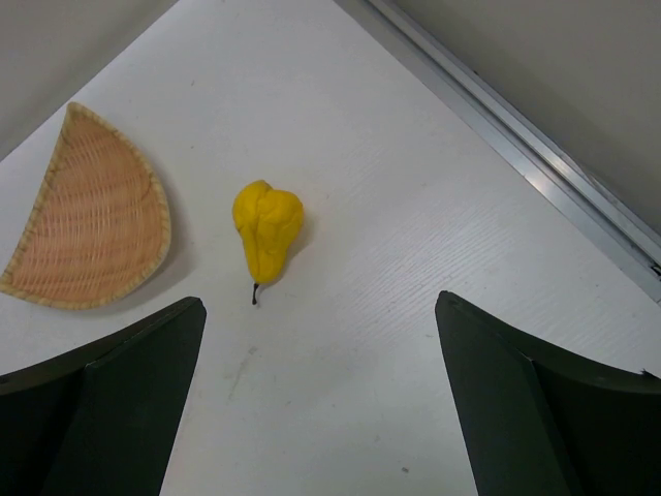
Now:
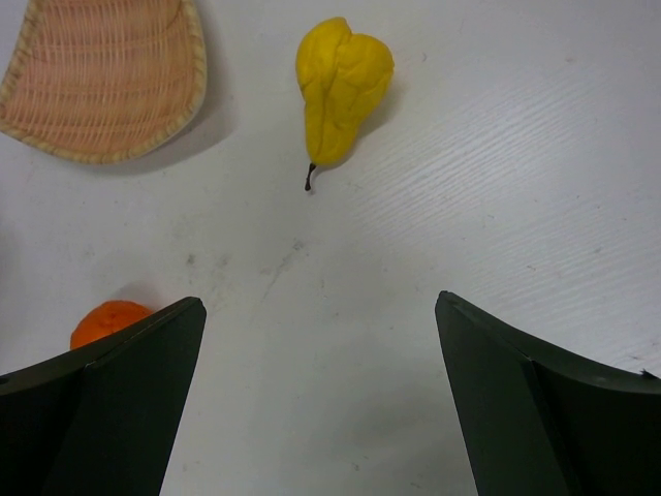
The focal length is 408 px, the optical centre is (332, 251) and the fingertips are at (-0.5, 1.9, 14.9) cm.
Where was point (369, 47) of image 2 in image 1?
[279, 196]
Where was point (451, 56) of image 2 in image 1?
[345, 193]
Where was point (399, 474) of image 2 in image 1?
out of view
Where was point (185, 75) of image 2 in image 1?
[155, 232]
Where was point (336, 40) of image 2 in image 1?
[256, 196]
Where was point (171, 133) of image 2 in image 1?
[146, 276]
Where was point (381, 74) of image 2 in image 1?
[292, 213]
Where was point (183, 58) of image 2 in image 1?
[153, 220]
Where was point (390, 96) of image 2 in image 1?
[307, 226]
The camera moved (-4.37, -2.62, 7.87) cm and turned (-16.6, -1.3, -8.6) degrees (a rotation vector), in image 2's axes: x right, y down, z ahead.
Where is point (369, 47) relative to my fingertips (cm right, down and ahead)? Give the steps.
Same point in image 1: (279, 196)
Lens distortion: small
Without the rotation = (279, 196) rotated by (16.6, 1.3, 8.6) degrees = (303, 60)
Parallax in x = 303 - 369 = -66 px
Pixels from centre = 303 - 332 = -29 px
Depth = (focal length · move right - pixels from centre · move ahead) / parallax = (408 · (-4.37) - (-29) · 7.87) / (-66) = (-1782.96 - (-228.23)) / (-66) = -1554.73 / (-66) = 23.6 cm
Right of the camera ≈ 2.2 cm
Down from the camera ≈ -12.0 cm
Offset = (right, down, depth) - fingertips = (2.2, -12.0, 23.6) - (-0.5, 1.9, 14.9) = (2.7, -13.9, 8.7) cm
Between the fingers? no
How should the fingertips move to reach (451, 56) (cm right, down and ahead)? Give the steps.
Same point in image 1: (345, 193)
Lens distortion: small
Without the rotation = (345, 193) rotated by (16.6, 1.3, 8.6) degrees = (375, 67)
Parallax in x = 375 - 451 = -76 px
Pixels from centre = 375 - 332 = 43 px
Depth = (focal length · move right - pixels from centre · move ahead) / parallax = (408 · (-4.37) - 43 · 7.87) / (-76) = (-1782.96 - 338.41) / (-76) = -2121.37 / (-76) = 27.9 cm
Right of the camera ≈ 8.3 cm
Down from the camera ≈ -13.5 cm
Offset = (right, down, depth) - fingertips = (8.3, -13.5, 27.9) - (-0.5, 1.9, 14.9) = (8.8, -15.4, 13.0) cm
Between the fingers? no
